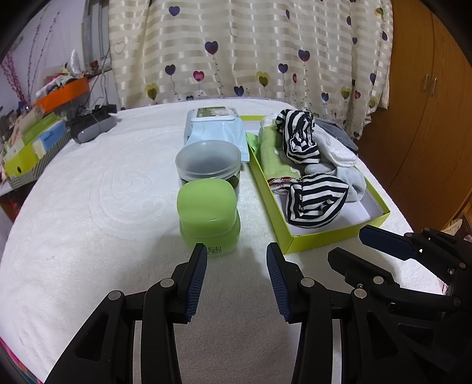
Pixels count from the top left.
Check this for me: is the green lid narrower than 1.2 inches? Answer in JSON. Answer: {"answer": false}
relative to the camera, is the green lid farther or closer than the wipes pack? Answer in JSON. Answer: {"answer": "closer"}
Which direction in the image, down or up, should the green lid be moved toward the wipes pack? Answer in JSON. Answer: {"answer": "up"}
